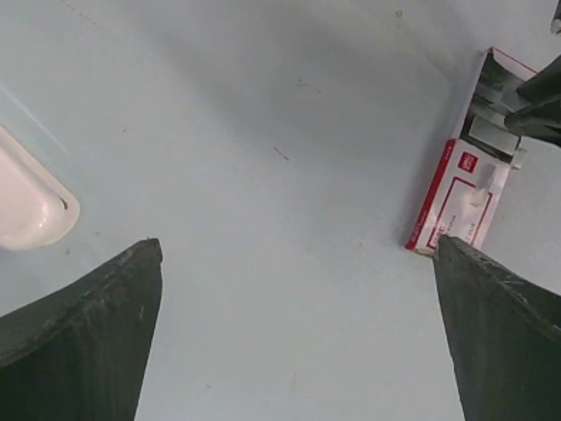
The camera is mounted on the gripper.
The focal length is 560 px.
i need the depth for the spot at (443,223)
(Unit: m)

0.307 metres

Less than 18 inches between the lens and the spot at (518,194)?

Yes

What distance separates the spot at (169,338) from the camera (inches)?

11.4 inches

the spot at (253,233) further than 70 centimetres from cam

No

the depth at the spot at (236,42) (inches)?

11.4 inches

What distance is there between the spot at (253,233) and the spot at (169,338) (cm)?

6.8 centimetres

